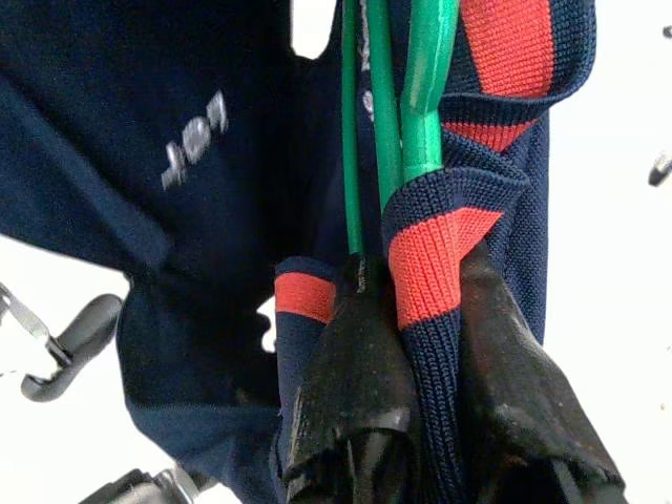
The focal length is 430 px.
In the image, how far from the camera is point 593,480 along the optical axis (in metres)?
0.05

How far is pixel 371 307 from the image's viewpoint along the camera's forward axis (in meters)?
0.07

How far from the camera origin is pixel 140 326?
0.887ft

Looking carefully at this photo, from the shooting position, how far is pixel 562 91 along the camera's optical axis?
0.07m

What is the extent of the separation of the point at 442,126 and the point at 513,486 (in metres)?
0.06

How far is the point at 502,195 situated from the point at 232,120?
0.713 feet

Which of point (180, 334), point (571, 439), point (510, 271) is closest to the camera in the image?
point (571, 439)

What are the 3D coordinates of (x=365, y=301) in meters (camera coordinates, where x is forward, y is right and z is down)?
(0.068, 0.005, 0.009)

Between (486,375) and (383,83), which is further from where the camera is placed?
(383,83)

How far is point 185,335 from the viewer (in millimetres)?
273

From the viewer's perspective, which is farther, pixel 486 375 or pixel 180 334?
pixel 180 334

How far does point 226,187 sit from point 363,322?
221 millimetres

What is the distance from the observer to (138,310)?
274mm

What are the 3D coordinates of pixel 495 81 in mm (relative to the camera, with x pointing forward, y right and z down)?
(73, 27, -29)

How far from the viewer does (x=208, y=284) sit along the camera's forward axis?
284 millimetres

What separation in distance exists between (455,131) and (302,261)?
0.165 feet

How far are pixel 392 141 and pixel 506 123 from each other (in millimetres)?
21

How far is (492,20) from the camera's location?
0.07 m

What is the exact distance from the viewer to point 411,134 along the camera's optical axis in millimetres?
72

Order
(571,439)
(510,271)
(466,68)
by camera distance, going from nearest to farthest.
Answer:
1. (571,439)
2. (466,68)
3. (510,271)

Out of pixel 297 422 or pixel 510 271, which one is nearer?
pixel 297 422

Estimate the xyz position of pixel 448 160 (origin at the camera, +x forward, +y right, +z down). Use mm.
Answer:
(73, 19, -15)

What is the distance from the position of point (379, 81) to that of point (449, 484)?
0.07m
